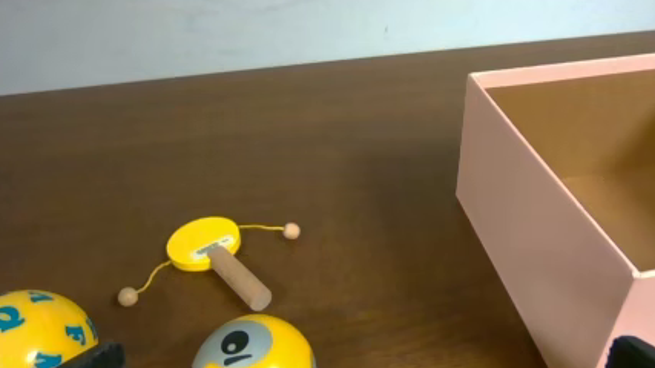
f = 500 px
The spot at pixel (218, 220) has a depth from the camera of 36.7 cm.
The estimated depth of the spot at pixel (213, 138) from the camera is 48.2 cm.
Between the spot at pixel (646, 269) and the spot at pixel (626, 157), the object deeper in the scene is the spot at pixel (626, 157).
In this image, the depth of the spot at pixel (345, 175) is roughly 42.0 cm.
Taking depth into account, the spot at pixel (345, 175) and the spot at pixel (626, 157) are 22.9 cm apart.
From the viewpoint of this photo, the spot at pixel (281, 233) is 36.7 cm away.
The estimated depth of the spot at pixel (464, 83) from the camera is 54.1 cm.
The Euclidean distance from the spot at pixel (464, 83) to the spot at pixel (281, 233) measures 29.3 cm.
